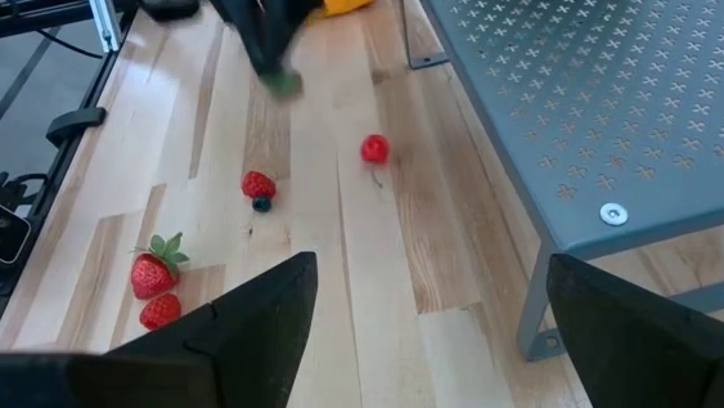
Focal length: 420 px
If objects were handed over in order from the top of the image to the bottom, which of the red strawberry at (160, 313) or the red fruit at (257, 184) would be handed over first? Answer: the red fruit
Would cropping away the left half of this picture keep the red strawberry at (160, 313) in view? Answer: no
